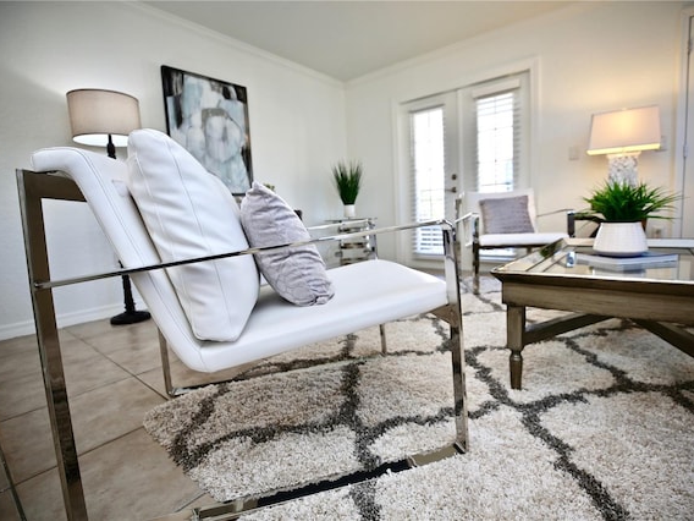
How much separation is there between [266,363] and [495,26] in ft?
11.4

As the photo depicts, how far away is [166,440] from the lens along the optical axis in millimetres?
1029

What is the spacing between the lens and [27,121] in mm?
2265

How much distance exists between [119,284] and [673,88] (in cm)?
424

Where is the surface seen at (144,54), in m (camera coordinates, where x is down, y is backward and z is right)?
(-1.53, -2.76, -1.50)

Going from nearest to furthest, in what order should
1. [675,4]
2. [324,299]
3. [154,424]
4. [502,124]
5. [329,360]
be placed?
[324,299] → [154,424] → [329,360] → [675,4] → [502,124]

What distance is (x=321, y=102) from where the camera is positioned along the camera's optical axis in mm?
4219

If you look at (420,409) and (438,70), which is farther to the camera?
(438,70)

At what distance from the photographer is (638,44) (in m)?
2.68

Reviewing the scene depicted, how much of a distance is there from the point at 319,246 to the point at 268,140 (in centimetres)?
124

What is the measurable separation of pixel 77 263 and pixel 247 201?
7.07 ft

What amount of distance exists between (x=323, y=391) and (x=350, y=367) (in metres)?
0.20

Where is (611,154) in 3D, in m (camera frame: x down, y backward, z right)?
(-0.80, -2.70, 2.01)

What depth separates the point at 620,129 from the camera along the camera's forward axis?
8.23ft

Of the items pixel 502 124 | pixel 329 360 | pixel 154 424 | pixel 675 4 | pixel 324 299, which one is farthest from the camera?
pixel 502 124

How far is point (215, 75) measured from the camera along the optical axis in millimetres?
3200

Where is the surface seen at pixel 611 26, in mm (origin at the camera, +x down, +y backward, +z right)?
(-1818, -2772, 2058)

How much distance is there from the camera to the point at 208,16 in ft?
9.59

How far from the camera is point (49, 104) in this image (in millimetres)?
2335

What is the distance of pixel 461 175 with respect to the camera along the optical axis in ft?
12.2

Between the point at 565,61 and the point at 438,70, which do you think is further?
the point at 438,70

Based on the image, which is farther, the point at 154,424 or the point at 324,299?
the point at 154,424

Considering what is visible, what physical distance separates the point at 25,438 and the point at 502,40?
409 cm
